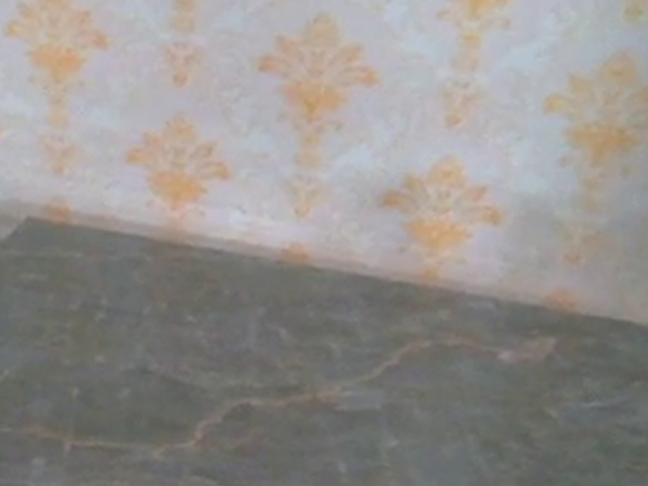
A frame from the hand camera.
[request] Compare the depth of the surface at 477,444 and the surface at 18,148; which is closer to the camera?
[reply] surface at 477,444
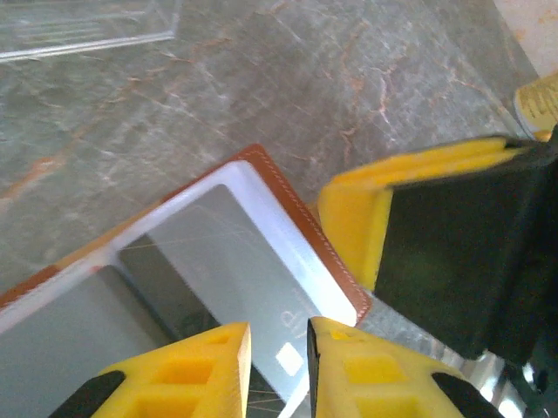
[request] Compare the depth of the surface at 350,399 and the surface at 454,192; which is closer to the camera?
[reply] surface at 350,399
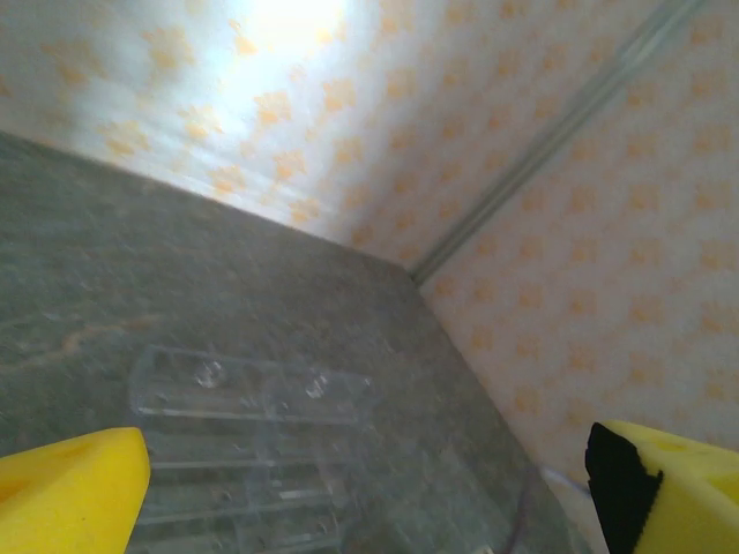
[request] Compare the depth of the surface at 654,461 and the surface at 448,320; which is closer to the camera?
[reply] surface at 654,461
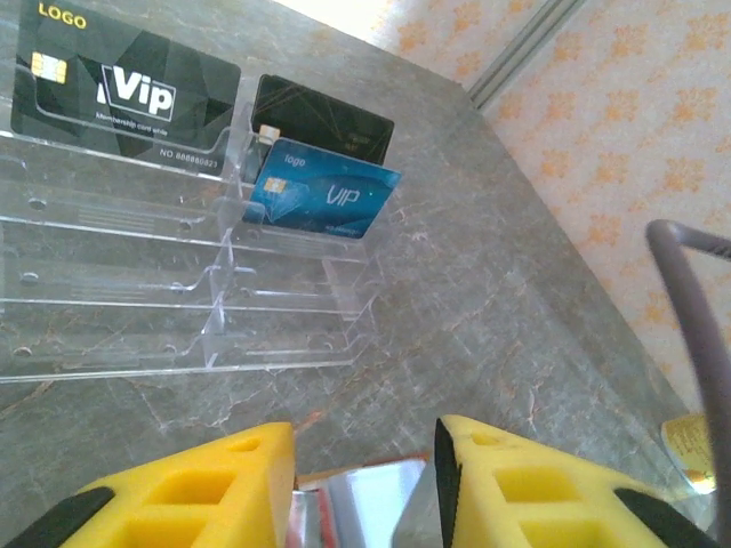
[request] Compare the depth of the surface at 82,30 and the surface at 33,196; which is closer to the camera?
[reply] surface at 82,30
